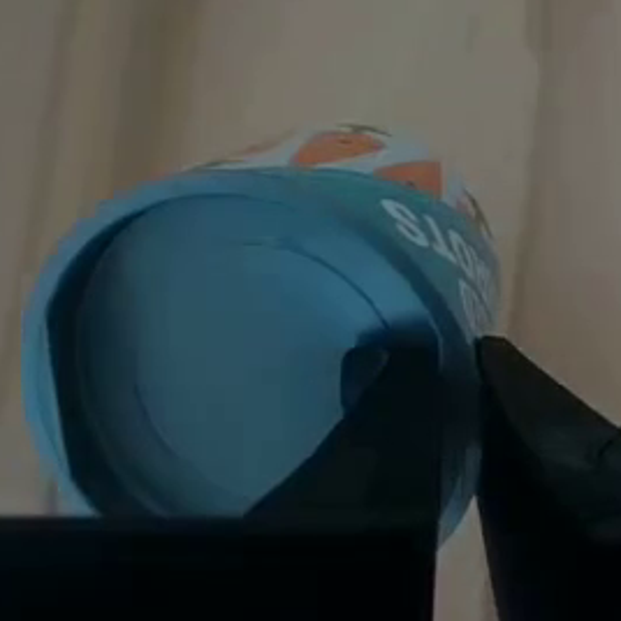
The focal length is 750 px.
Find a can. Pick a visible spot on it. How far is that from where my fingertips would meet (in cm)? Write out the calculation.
Where the fingertips would meet: at (465, 384), depth ≈ 11.0 cm
Can: at (302, 253), depth ≈ 10.5 cm
Forward = object depth − fingertip depth = 10.5 − 11.0 = -0.5 cm
Right of the fingertips ≈ -2.3 cm
Down from the fingertips ≈ -1.9 cm
Total distance = √(forward² + right² + down²) = √((-0.5)² + (-2.3)² + (-1.9)²) = 3.0 cm
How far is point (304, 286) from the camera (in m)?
0.106
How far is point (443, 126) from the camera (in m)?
0.235
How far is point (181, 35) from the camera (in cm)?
25.5
